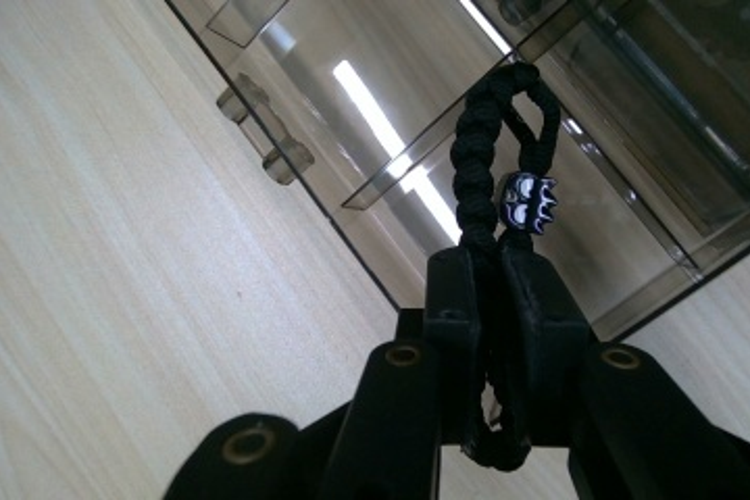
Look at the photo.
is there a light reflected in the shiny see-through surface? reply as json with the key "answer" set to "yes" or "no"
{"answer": "yes"}
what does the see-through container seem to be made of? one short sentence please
it seems to be made of clear, tinted plastic.
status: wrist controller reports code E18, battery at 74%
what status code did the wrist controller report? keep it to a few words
code E18
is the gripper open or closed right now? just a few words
closed on a braided cord
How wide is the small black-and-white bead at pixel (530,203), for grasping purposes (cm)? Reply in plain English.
Approximately 1.1 cm.
